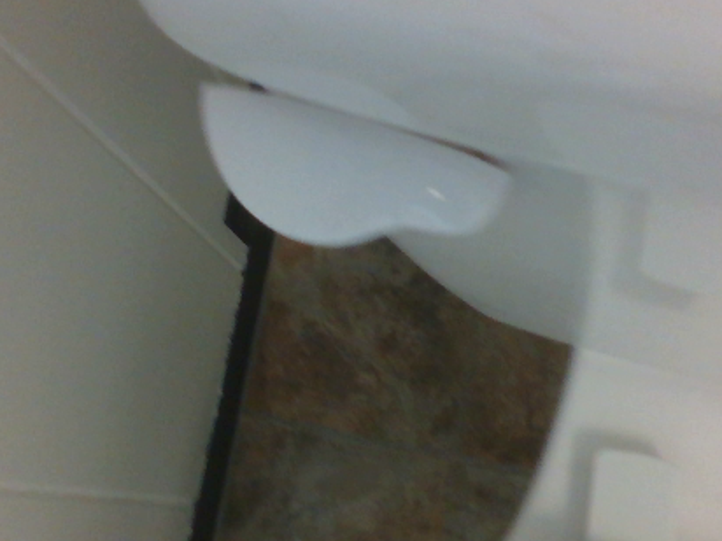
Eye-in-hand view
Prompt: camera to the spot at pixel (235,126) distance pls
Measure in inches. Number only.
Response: 8.8

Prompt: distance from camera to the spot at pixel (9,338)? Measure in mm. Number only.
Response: 434

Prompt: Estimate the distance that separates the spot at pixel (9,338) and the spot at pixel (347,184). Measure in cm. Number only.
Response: 26.1

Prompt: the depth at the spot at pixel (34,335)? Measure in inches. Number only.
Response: 17.8

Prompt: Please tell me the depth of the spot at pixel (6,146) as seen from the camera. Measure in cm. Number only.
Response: 41.5

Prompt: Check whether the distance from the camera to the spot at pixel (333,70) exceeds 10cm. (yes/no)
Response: Yes

